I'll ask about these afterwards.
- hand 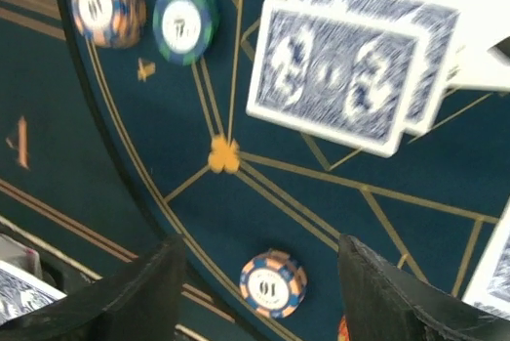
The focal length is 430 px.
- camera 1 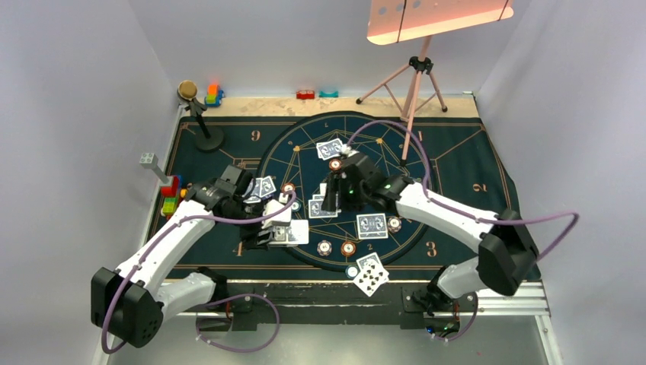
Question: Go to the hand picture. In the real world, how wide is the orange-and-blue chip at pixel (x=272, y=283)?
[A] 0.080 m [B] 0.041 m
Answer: [B]

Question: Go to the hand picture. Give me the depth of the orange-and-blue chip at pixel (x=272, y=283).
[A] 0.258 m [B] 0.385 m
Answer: [A]

